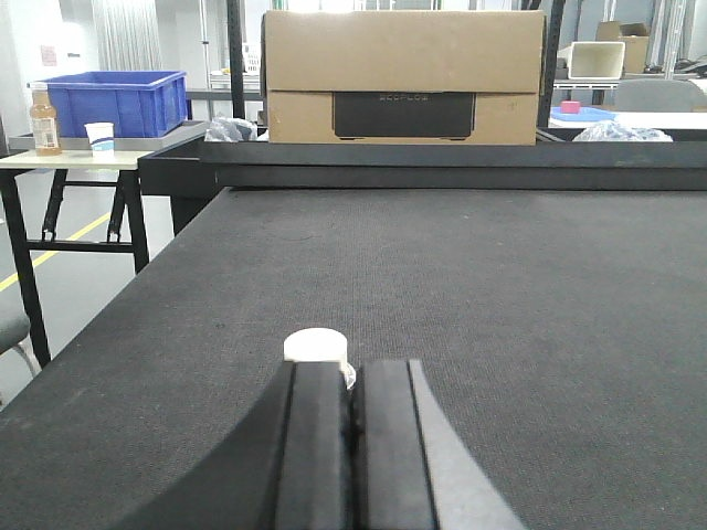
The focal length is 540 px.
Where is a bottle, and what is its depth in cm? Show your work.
Pixel: (44, 120)
Edge pixels: (39, 81), (48, 155)
Size in the image = √((48 − 39)² + (155 − 81)²) = 75 px
True size ≈ 17.4 cm
Depth = focal length × true size ÷ size in the image = 540 × 17.4 ÷ 75 = 125.3 cm
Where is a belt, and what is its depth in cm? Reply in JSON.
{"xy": [497, 287], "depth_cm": 55.6}
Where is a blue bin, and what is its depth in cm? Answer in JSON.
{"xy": [112, 102], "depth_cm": 133.2}
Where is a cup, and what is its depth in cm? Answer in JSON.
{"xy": [101, 135], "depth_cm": 128.5}
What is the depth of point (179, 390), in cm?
38.8
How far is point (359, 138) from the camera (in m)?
0.924
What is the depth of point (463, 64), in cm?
88.7
